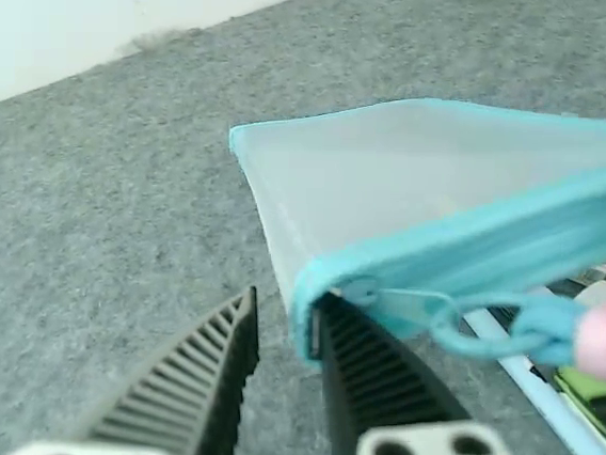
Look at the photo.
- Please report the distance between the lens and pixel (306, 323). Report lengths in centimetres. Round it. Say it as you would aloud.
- twelve centimetres
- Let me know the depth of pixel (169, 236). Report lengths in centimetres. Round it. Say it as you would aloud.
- twenty-nine centimetres
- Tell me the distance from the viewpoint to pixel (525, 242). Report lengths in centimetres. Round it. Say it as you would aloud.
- twelve centimetres
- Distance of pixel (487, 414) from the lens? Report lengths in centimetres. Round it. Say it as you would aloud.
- twenty-one centimetres
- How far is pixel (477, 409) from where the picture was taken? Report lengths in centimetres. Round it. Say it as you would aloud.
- twenty-one centimetres
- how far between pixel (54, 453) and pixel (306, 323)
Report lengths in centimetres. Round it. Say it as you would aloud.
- six centimetres
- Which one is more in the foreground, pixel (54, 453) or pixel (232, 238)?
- pixel (54, 453)
